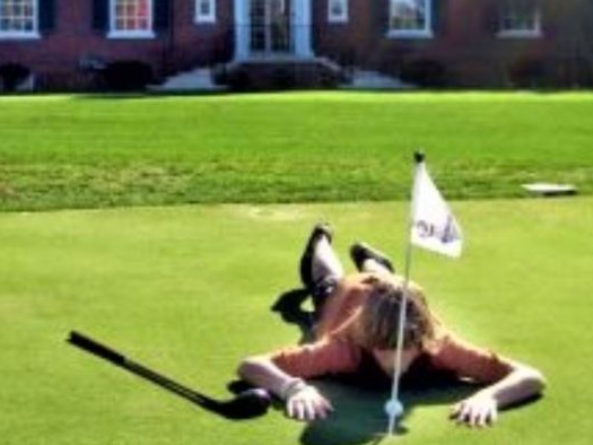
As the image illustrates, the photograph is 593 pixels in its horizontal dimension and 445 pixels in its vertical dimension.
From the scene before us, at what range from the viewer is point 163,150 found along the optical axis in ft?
56.9

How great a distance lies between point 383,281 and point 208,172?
9.39 meters

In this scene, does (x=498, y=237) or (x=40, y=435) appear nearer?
(x=40, y=435)

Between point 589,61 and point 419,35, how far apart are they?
414 centimetres

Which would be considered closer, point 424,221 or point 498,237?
point 424,221

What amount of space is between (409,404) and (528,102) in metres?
20.8

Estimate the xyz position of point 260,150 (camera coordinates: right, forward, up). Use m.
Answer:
(-0.39, 17.70, 0.78)

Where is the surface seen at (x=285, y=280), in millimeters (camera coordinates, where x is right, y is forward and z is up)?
(-57, 8328, -296)

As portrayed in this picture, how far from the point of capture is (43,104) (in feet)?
82.6

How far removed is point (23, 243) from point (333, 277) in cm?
294

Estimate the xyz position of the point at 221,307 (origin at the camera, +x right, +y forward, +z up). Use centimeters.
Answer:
(-34, 752, -39)

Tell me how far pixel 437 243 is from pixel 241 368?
37.7 inches

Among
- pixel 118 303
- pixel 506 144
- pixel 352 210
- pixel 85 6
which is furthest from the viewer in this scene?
pixel 85 6

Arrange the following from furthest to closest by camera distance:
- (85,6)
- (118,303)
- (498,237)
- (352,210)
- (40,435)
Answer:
(85,6)
(352,210)
(498,237)
(118,303)
(40,435)

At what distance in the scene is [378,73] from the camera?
38.0 m

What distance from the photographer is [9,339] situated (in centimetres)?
682

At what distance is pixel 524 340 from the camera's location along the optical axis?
6.85 metres

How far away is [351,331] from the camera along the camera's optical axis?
20.0 feet

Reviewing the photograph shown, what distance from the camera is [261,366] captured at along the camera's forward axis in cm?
594

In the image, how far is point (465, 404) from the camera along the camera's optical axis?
555 cm

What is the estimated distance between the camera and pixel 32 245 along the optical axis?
9723mm

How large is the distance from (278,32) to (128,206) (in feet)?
88.1

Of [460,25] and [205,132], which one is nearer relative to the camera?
[205,132]
